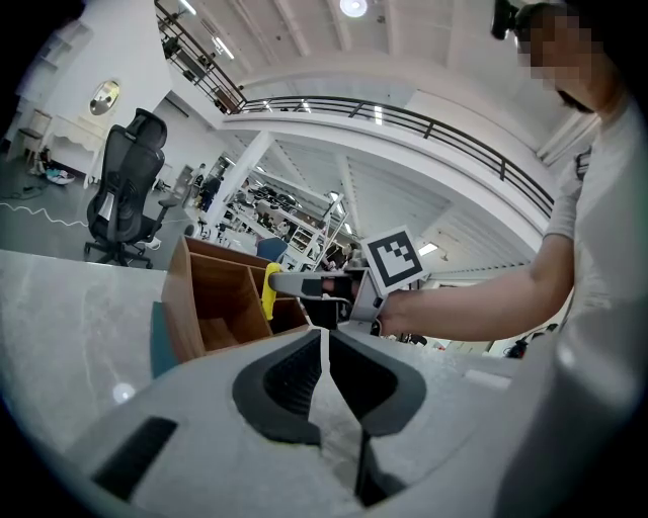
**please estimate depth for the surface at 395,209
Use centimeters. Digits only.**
317.0

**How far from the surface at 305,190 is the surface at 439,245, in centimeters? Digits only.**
339.8

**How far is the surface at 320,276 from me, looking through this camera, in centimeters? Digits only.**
17.9

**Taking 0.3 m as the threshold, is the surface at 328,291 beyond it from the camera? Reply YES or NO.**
NO

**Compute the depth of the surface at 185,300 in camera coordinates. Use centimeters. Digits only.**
12.2

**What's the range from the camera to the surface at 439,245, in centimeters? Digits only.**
322.6

